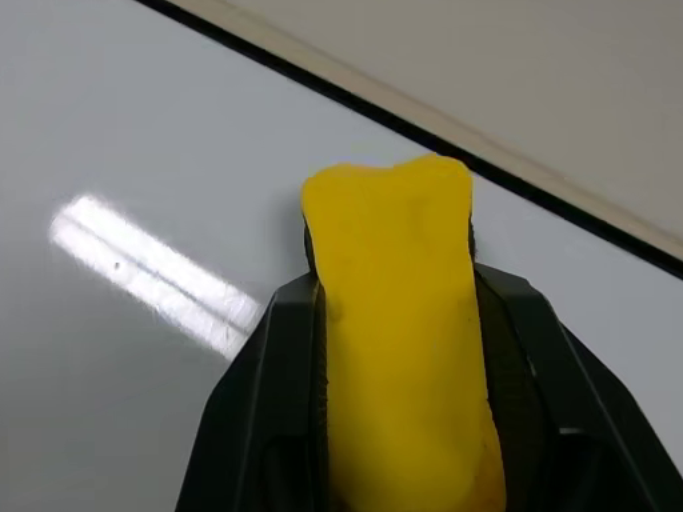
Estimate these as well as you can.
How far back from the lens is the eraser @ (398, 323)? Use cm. 9.0 cm.
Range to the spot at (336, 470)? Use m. 0.081 m.
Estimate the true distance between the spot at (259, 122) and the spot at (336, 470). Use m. 0.086 m.
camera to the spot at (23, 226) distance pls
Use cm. 12.0 cm.
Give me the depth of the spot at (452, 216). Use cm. 9.9 cm.
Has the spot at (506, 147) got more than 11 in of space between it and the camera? No.
